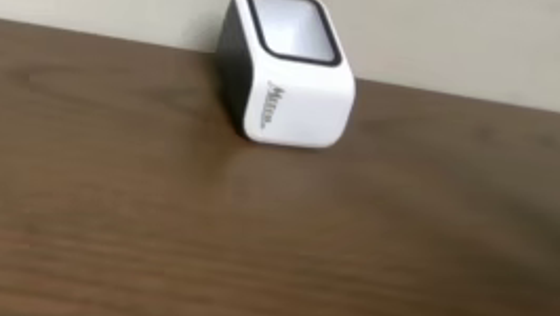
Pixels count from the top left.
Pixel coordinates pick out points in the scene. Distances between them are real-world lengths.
The spot at pixel column 407, row 192 and the spot at pixel column 24, row 116 sit about 29.0 cm from each other.
From the lens, the spot at pixel column 451, row 11 is about 69.1 cm away.
By my estimate, the spot at pixel column 386, row 57 is 69.6 cm from the camera.
The depth of the spot at pixel column 20, row 146 is 41.1 cm.
The estimated depth of the spot at pixel column 457, row 268 from the camera is 47.9 cm.
The camera is separated from the spot at pixel column 369, row 55 by 68.9 cm.
